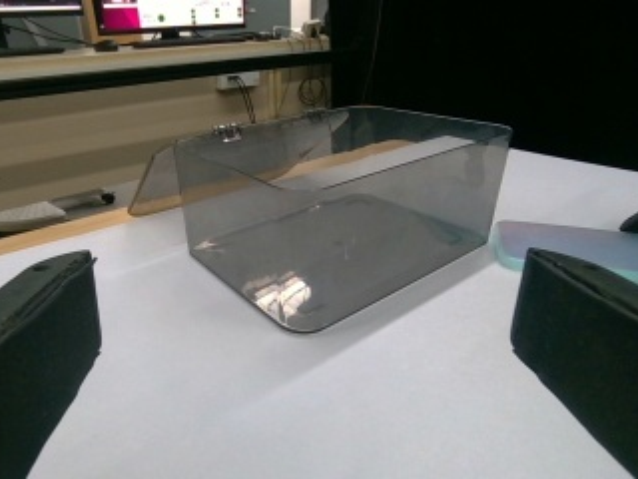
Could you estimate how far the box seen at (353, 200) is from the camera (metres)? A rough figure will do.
Roughly 0.25 metres.
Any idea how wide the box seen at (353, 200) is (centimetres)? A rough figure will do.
Around 26 centimetres across.
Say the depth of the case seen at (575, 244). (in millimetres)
Approximately 359 millimetres.
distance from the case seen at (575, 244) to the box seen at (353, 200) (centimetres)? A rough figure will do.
approx 24 centimetres
